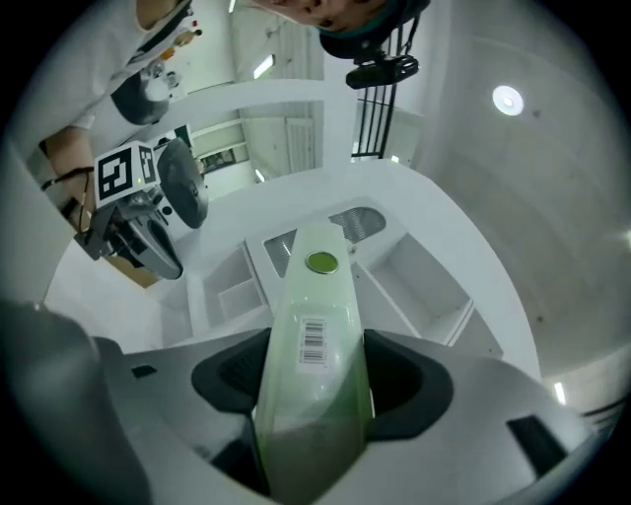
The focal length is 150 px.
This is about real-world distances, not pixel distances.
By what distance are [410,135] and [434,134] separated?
0.56m

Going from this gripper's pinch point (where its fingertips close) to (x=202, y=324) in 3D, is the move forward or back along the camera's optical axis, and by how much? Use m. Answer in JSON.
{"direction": "forward", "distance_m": 0.288}

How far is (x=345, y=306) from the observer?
0.11 m

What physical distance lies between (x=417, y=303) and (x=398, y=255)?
10.07 inches

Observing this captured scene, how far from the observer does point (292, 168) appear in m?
2.57

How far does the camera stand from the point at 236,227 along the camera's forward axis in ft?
3.11

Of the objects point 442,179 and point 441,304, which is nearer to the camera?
point 441,304

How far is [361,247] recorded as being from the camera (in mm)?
529

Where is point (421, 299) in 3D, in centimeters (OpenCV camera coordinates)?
(51.5, 22.9, 64.0)

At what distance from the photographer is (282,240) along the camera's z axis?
0.55m

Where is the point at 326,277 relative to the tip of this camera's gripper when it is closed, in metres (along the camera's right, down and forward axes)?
(0.014, -0.033, 0.016)

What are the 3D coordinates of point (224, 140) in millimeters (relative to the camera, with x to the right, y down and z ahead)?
(-2990, -3600, 3596)

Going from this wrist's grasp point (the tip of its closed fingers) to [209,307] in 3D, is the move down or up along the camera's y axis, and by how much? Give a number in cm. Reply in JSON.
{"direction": "down", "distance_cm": 16.0}

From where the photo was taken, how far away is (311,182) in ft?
4.55

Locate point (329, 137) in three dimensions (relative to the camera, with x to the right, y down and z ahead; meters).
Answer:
(0.137, -1.373, 1.499)

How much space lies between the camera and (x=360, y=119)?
173.1 cm

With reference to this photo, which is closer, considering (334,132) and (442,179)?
(334,132)

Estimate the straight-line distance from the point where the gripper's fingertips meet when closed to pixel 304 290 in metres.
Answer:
0.03

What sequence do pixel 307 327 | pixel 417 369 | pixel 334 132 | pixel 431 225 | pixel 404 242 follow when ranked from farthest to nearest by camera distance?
pixel 334 132 → pixel 431 225 → pixel 404 242 → pixel 307 327 → pixel 417 369

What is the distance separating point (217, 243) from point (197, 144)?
16.884ft

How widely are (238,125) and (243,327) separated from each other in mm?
5719

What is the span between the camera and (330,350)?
0.285 feet

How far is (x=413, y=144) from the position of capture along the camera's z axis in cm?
269.8

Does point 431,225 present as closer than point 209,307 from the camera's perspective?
No

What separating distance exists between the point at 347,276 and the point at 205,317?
1.860 feet

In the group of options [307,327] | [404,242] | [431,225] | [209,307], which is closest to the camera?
[307,327]

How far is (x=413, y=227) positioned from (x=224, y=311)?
4.330 feet
